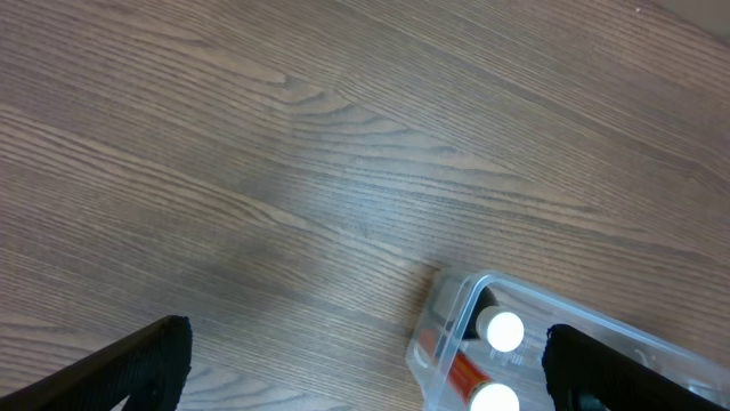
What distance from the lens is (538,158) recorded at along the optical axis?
0.408 meters

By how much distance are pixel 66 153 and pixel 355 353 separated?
32.0 centimetres

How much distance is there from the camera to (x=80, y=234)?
322mm

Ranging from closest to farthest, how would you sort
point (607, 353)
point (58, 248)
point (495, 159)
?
point (607, 353)
point (58, 248)
point (495, 159)

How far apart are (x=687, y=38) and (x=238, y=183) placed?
54.9cm

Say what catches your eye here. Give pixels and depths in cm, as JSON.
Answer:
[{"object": "wood table", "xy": [229, 137], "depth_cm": 34.6}]

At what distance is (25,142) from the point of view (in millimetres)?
315

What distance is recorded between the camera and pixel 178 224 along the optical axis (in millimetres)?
338

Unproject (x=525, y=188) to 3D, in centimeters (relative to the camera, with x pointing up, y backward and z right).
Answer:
(1.9, -40.4, 17.3)

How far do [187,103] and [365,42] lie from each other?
18.1 centimetres

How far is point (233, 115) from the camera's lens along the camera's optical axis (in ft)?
1.137

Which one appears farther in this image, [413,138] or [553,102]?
[553,102]

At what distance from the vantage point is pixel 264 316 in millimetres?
352

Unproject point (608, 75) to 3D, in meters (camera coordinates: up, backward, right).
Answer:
(0.151, -0.425, 0.280)

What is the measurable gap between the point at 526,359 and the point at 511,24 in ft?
1.203

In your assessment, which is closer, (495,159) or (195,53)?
(195,53)

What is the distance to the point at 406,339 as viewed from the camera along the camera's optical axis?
1.243 ft

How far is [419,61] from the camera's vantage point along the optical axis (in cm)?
38.2
